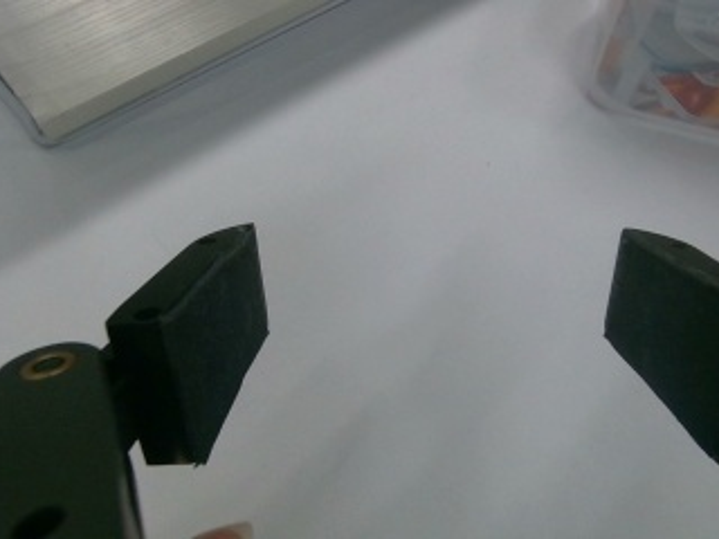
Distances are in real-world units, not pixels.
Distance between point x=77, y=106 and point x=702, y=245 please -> 27.0cm
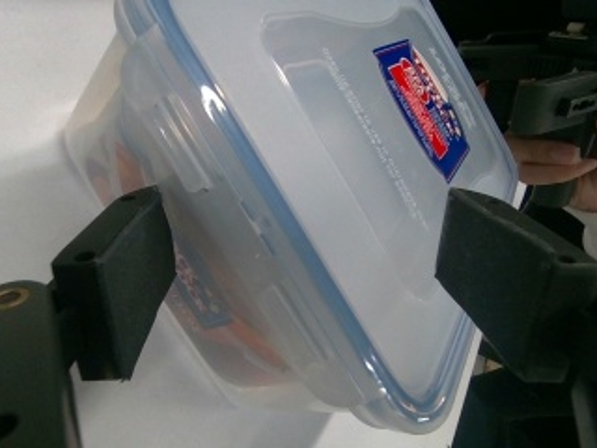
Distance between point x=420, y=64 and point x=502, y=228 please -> 10.0cm
